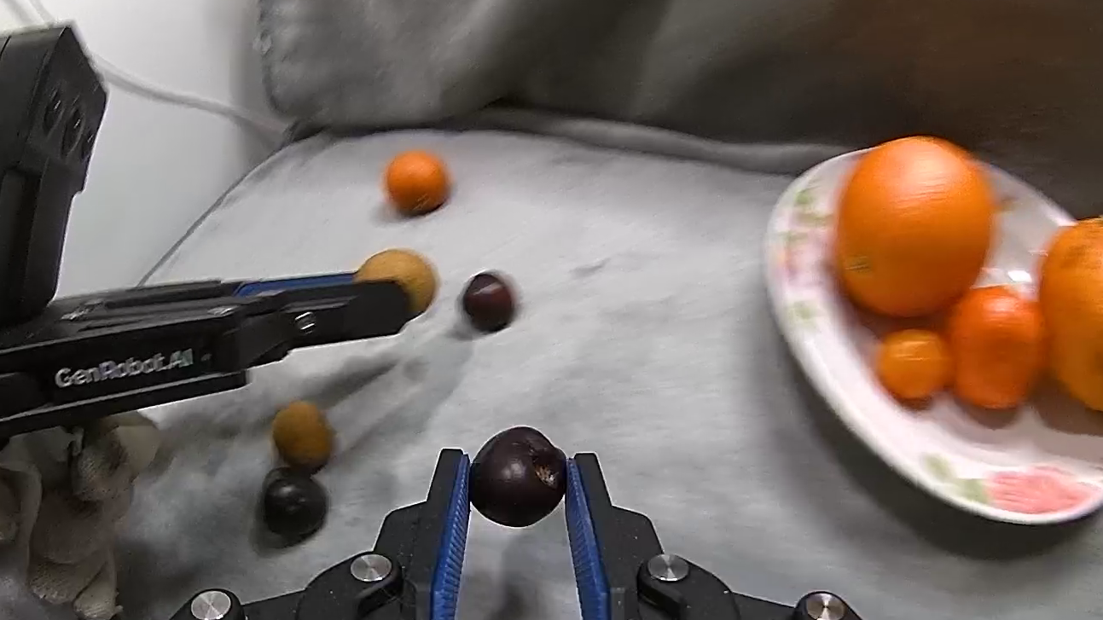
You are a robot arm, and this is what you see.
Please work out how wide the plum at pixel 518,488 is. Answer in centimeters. Close to 2.1 cm.
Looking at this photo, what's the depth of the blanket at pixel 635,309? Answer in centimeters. Roughly 20.3 cm.
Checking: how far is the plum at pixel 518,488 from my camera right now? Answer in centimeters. It's 11.0 cm away.
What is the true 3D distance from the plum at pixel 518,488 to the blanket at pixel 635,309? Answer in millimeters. About 113 mm, straight-line.
